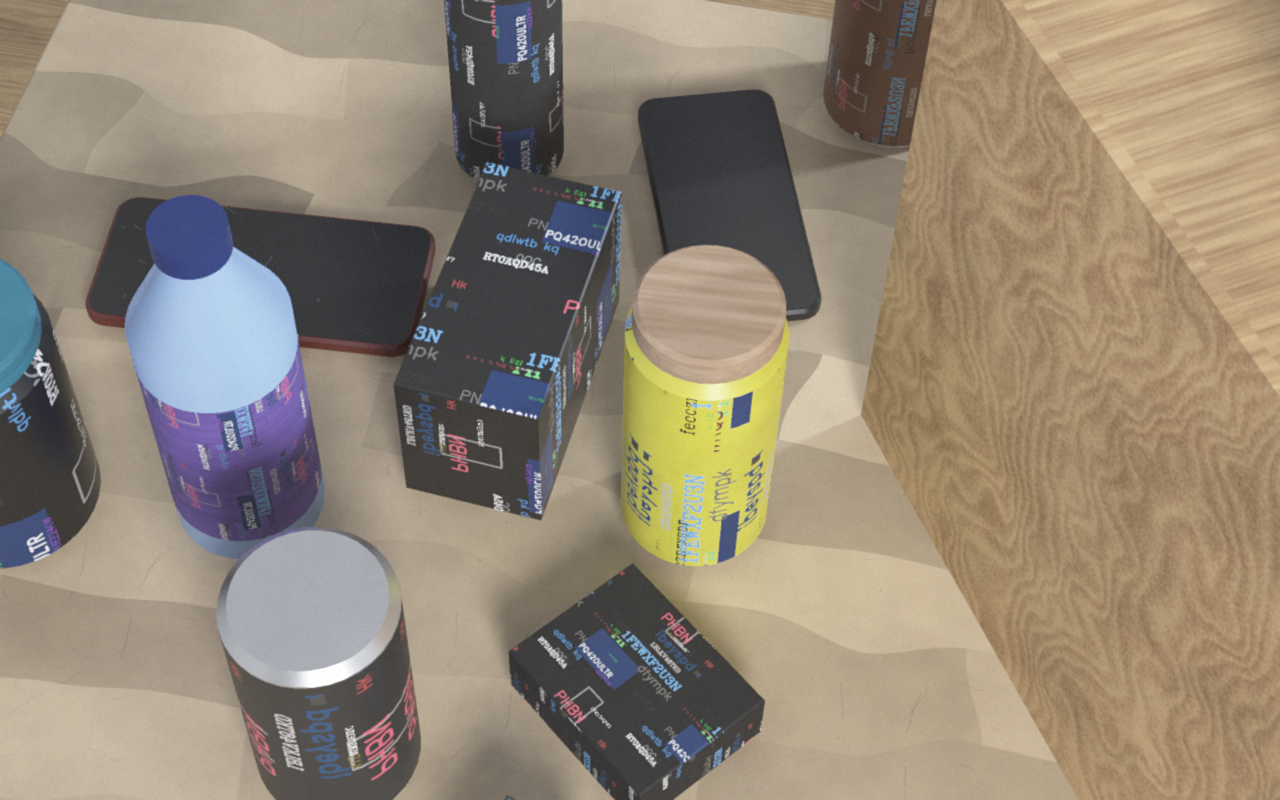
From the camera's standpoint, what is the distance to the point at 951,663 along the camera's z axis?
897 millimetres

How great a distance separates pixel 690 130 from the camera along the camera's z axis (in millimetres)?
1054

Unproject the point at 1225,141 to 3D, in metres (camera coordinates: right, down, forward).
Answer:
(0.185, -0.082, 0.678)

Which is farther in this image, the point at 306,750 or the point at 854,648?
the point at 854,648

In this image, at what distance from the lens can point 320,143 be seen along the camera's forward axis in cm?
105.6

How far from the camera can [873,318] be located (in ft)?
3.282

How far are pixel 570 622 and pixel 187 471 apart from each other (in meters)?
0.166

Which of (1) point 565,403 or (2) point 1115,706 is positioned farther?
(1) point 565,403

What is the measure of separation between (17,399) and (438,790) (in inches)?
8.87

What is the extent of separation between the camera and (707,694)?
853 mm

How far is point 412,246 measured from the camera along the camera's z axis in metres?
1.009

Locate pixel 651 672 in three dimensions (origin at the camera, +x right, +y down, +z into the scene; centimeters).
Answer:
(0.5, 10.9, 85.8)

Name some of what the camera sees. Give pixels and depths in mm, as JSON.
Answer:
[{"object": "can", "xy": [321, 666], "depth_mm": 753}, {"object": "bottle", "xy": [223, 383], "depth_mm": 815}]

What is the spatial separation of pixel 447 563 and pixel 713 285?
186 mm

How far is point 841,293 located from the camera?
1.008 m

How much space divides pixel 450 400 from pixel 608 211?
118mm

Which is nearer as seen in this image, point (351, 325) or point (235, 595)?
point (235, 595)

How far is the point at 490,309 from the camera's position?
899mm
